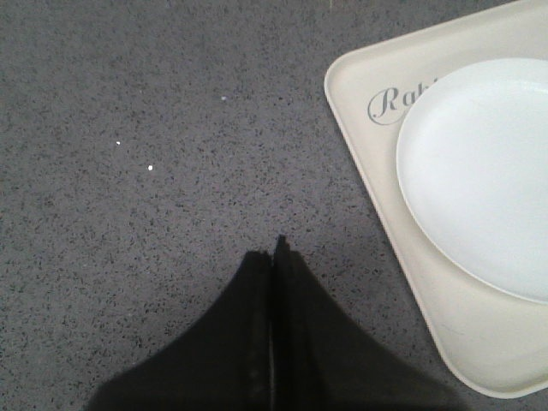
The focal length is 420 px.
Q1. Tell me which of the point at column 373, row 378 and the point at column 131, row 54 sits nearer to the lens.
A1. The point at column 373, row 378 is in front.

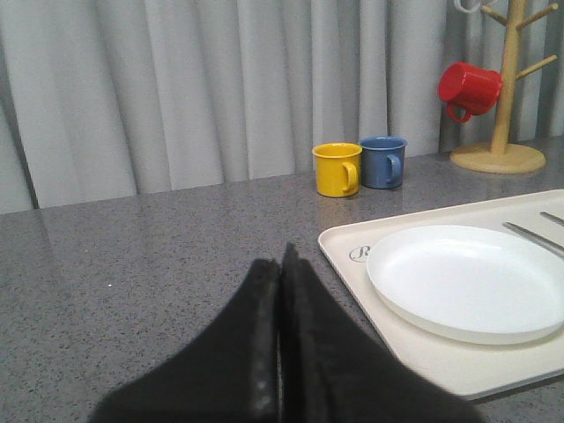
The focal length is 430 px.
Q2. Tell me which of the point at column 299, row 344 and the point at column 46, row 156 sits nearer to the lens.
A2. The point at column 299, row 344 is in front.

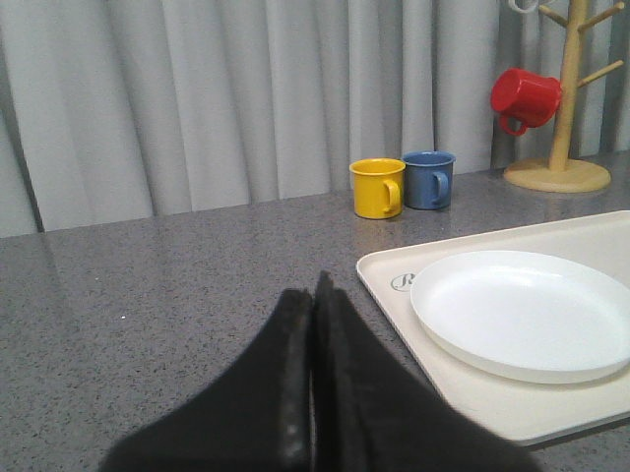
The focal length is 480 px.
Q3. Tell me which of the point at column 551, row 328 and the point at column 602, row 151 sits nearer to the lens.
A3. The point at column 551, row 328 is in front.

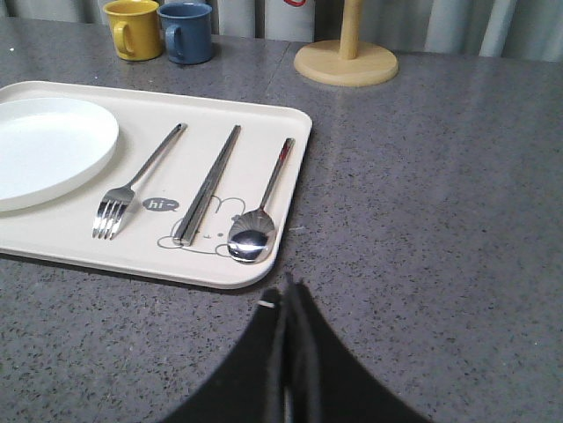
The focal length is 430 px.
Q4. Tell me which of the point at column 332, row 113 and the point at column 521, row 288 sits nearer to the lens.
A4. The point at column 521, row 288 is in front.

